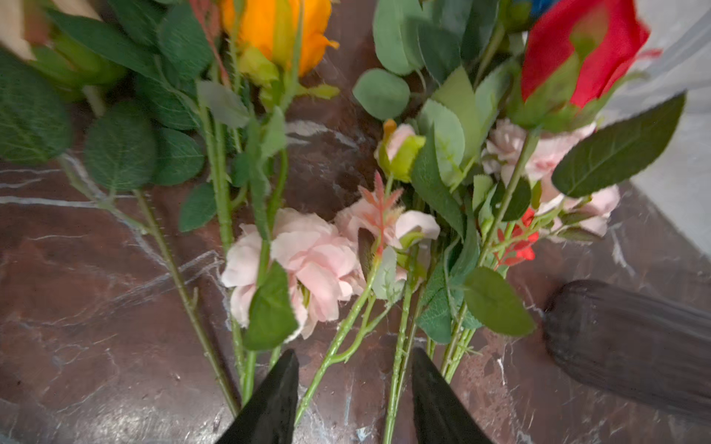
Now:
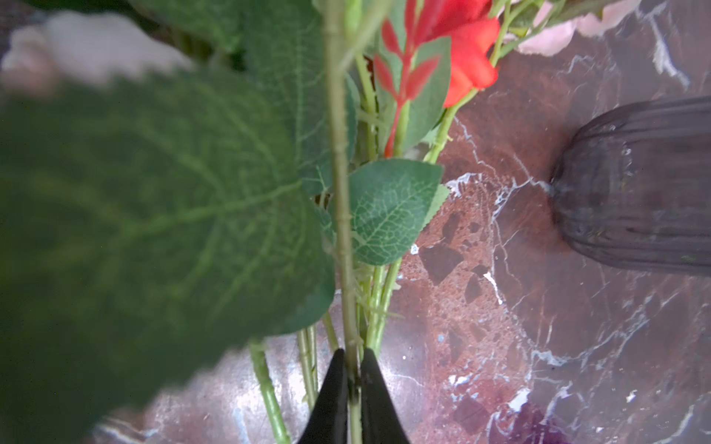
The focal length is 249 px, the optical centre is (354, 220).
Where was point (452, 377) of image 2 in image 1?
hidden
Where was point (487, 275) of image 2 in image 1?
[499, 361]
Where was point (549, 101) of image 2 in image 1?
[550, 261]
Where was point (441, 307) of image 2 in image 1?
[469, 372]
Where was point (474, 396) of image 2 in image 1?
out of view
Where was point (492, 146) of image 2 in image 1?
[515, 278]
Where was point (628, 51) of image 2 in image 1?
[598, 245]
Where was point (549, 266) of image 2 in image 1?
[537, 369]
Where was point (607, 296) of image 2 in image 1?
[572, 408]
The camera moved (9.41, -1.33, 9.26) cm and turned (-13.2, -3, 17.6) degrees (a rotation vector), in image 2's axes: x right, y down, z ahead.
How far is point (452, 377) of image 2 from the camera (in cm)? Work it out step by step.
Match in image 1: hidden, so can't triangulate
Depth by eye ≈ 16.5 cm
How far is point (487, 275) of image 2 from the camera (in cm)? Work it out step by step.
Match in image 1: (499, 361)
Lens distortion: small, but non-square pixels can throw off triangulation
Depth by eye ≈ 16.7 cm
